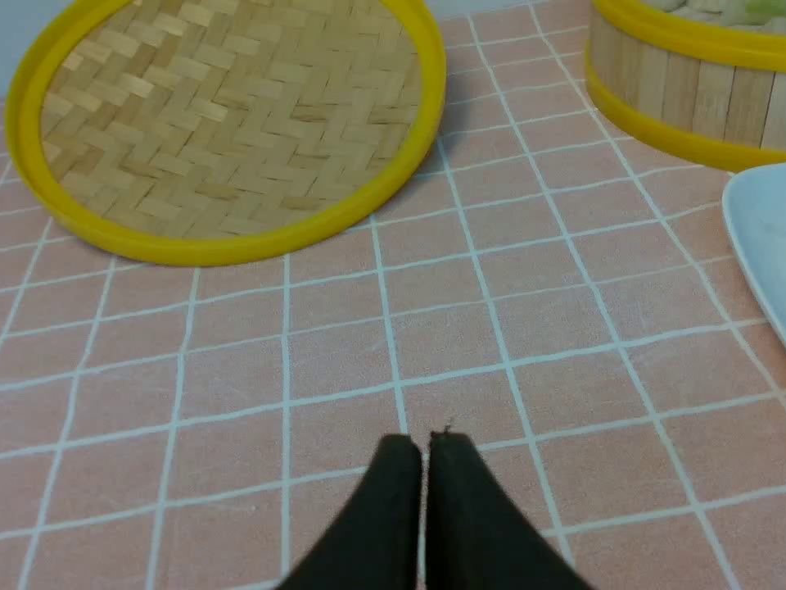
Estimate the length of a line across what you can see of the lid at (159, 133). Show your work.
Real size: about 23.4 cm
Edges: (6, 133), (436, 133)
Size in pixels = 436 - 6 = 430 px
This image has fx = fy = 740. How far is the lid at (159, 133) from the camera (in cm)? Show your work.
Distance = focal length * real size / size in pixels = 740 * 23.4 / 430 = 40.3 cm
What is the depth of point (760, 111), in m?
0.358
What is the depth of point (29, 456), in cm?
29.5
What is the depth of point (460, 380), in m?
0.301
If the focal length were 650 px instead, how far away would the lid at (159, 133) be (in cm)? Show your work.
Distance = focal length * real size / size in pixels = 650 * 23.4 / 430 = 35.4 cm
